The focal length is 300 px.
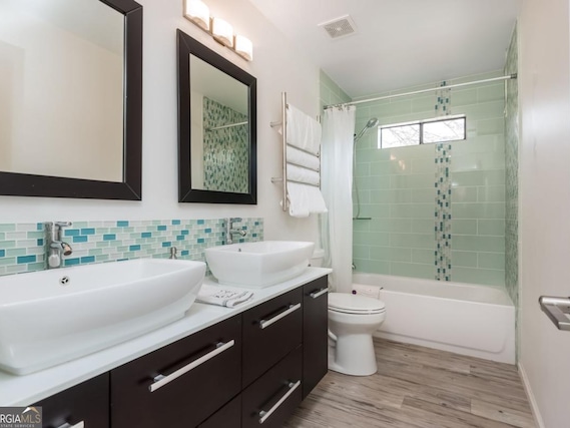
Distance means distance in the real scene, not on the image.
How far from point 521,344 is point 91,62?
2.88 m

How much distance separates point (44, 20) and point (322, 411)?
2156 mm

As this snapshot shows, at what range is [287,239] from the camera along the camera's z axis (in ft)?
7.35

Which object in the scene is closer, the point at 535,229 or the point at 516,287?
the point at 535,229

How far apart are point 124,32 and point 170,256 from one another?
36.5 inches

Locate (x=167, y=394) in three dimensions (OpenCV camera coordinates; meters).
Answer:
(-0.32, 0.49, 0.84)

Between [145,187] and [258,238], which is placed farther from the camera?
[258,238]

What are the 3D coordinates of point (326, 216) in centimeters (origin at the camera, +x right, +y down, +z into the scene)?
(38, 2, 277)

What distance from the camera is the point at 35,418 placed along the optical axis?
60 centimetres

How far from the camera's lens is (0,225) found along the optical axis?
0.92 m

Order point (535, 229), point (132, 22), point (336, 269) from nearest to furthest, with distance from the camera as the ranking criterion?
point (132, 22), point (535, 229), point (336, 269)

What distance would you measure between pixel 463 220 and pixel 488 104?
1.11 meters

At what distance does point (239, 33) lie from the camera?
1.86m

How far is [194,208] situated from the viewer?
1533 millimetres

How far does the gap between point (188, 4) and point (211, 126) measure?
0.56 m

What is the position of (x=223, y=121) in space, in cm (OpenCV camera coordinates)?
(-34, -52, 172)

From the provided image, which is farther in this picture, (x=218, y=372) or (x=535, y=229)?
(x=535, y=229)

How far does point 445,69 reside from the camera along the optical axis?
2750 mm

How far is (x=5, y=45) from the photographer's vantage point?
3.16 ft

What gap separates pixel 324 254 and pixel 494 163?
1823 mm

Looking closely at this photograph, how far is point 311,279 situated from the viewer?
161cm

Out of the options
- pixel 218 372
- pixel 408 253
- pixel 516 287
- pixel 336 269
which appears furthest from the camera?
pixel 408 253

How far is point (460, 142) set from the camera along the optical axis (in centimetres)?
292
